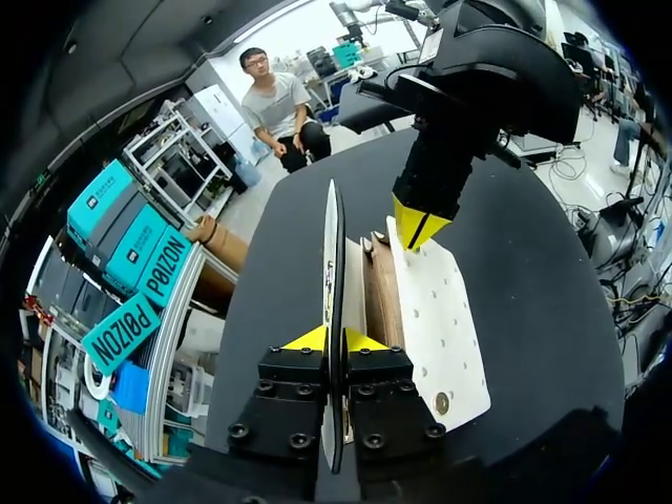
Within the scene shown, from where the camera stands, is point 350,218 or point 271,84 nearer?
point 350,218

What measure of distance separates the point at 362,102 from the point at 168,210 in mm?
2483

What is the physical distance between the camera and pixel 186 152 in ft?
8.62

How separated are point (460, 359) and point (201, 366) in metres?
1.26

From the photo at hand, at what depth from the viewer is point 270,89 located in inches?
46.11

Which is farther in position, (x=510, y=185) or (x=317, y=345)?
(x=510, y=185)

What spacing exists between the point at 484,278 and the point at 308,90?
467.6 cm

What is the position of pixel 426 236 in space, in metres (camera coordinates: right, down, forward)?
(0.071, -0.010, 0.163)

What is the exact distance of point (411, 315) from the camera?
147 millimetres

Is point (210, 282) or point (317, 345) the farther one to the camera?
point (210, 282)

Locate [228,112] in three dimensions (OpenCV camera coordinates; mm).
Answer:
(-2157, -2755, 3473)

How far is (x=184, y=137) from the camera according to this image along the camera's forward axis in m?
2.62

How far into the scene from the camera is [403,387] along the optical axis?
6.9cm

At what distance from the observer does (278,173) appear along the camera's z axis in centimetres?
321.0

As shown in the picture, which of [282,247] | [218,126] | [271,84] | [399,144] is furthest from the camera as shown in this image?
[218,126]

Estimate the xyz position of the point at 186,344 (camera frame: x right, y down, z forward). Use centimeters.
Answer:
(-84.1, 53.6, 96.2)

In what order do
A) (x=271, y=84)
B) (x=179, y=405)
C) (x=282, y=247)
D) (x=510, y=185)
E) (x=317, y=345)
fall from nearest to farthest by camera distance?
1. (x=317, y=345)
2. (x=510, y=185)
3. (x=282, y=247)
4. (x=179, y=405)
5. (x=271, y=84)

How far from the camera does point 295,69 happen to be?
3522 mm

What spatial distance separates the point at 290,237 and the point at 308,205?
0.346 ft

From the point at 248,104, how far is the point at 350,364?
167.3cm

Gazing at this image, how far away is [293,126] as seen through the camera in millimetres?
1352

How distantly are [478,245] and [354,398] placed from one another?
301 mm

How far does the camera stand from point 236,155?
11.135 ft
